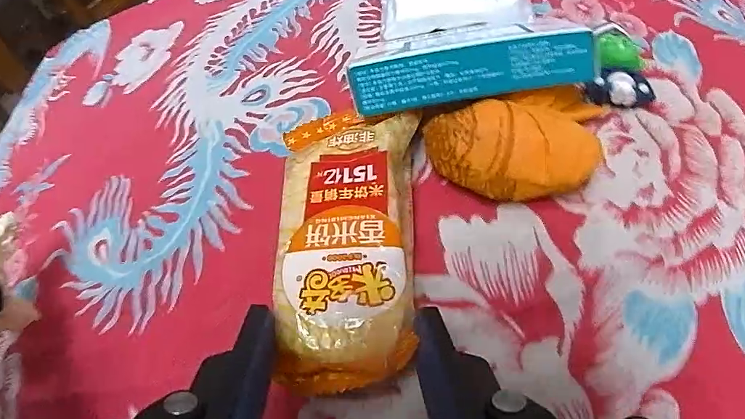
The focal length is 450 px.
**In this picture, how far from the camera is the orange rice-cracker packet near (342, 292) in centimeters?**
12.1

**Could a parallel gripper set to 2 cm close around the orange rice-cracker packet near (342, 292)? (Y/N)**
N

